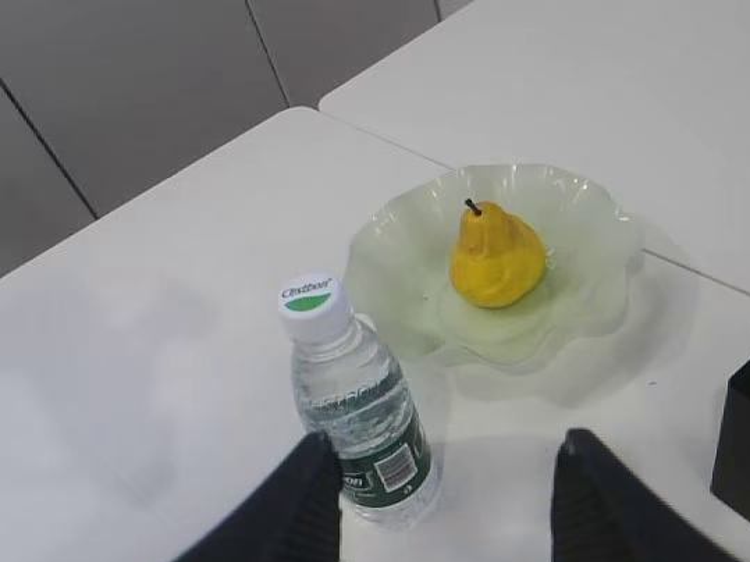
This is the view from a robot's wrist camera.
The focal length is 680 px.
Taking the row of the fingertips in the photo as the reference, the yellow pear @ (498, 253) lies above it.
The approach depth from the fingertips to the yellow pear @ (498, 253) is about 36.2 cm.
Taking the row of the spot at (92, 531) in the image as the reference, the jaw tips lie above it.
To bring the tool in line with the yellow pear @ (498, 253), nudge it right.
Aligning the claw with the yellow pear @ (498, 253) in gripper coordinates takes 4.8 cm right and 9.5 cm down.
